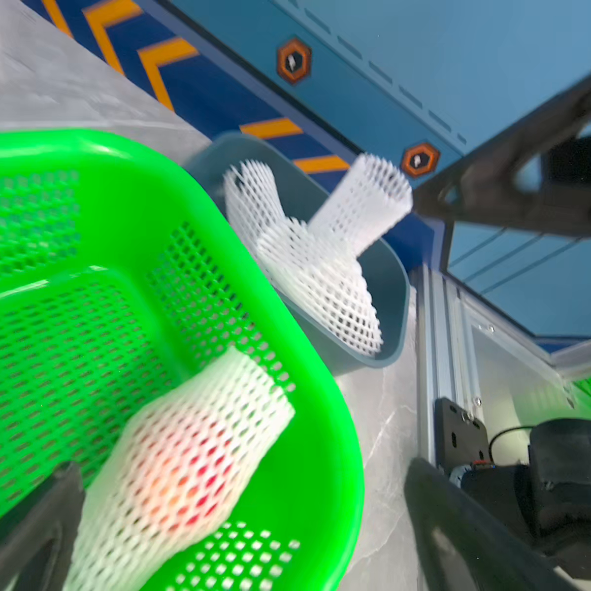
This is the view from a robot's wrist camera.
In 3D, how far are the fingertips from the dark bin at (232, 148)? 30.6 centimetres.
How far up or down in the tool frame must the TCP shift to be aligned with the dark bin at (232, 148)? 5.6 centimetres up.
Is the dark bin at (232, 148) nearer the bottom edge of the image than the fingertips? No.
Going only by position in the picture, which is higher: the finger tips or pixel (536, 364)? Pixel (536, 364).
